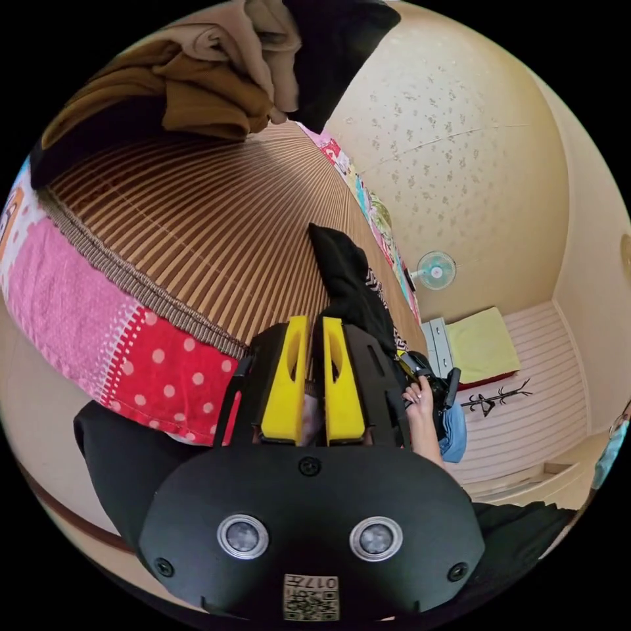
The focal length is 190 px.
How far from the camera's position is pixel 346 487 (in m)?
0.040

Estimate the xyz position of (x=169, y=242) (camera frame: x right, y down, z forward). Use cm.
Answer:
(-10.1, -5.4, 9.5)

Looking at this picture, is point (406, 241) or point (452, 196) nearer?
point (452, 196)

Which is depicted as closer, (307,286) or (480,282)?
(307,286)

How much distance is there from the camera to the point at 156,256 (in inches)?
3.42

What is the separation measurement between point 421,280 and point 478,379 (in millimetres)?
1452

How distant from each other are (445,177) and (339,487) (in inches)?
71.61

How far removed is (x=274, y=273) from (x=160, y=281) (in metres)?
0.102

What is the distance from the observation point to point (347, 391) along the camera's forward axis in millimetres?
76

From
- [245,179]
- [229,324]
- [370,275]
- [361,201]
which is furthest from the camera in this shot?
[361,201]

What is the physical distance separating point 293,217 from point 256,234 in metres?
0.093

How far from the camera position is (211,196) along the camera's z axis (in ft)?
0.428

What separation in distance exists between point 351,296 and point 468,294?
242.3cm

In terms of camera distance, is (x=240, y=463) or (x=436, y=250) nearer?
(x=240, y=463)

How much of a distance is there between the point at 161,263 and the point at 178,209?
0.175 ft

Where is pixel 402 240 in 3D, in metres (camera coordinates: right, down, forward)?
(0.775, -0.758, 1.518)

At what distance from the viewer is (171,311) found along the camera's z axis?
0.293 ft

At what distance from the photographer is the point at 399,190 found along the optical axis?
1.179 m

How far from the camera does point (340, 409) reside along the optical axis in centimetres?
7.0

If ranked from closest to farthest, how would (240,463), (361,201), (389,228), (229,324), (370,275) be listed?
(240,463), (229,324), (370,275), (361,201), (389,228)

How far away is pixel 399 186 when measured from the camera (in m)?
1.160

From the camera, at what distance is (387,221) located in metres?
1.190

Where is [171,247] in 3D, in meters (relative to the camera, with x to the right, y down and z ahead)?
(-0.100, -0.051, 0.096)
